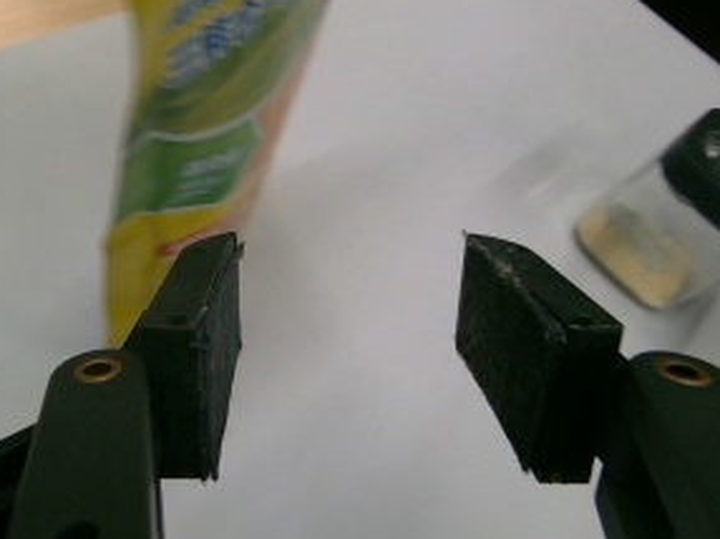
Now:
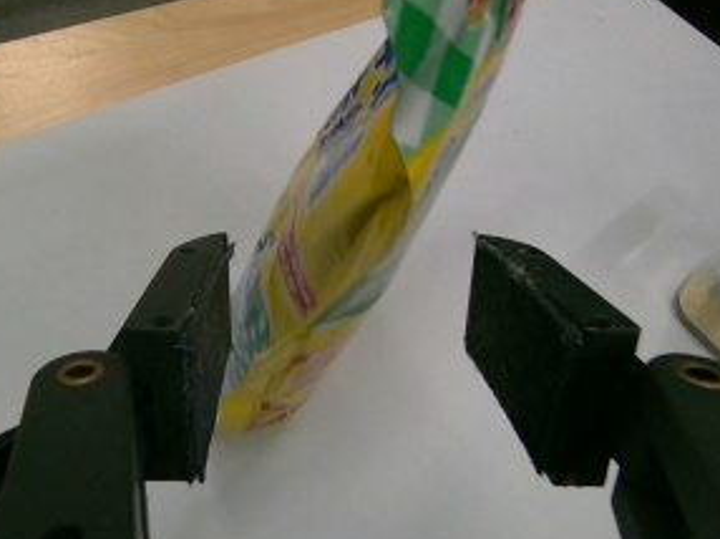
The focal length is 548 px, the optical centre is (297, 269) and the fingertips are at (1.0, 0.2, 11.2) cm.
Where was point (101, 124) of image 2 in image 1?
[6, 62]
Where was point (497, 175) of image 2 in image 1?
[413, 115]
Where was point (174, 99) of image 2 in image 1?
[83, 39]
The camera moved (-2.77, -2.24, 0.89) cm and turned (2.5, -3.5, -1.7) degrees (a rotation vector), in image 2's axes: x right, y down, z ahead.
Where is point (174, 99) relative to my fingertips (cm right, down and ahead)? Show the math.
Match in image 1: (83, 39)
Lens distortion: small
With the camera's turn undone = (83, 39) rotated by (-2.5, 3.5, 1.7) degrees = (130, 66)
Shift in x = 130 - 174 = -44 px
Pixels from centre = 130 - 297 = -167 px
Depth = (focal length * move right - pixels from centre * move ahead) / shift = (548 * (-2.77) - (-167) * 0.89) / (-44) = (-1517.96 - (-148.63)) / (-44) = -1369.33 / (-44) = 31.1 cm
Right of the camera = (x - centre x) * depth / focal length = (174 - 297) * 31.1 / 548 = -7.0 cm
Down from the camera = (y - centre y) * depth / focal length = (99 - 269) * 31.1 / 548 = -9.6 cm
Offset = (right, down, depth) - fingertips = (-7.0, -9.6, 31.1) - (1.0, 0.2, 11.2) = (-8.0, -9.8, 19.9) cm
Between the fingers? no
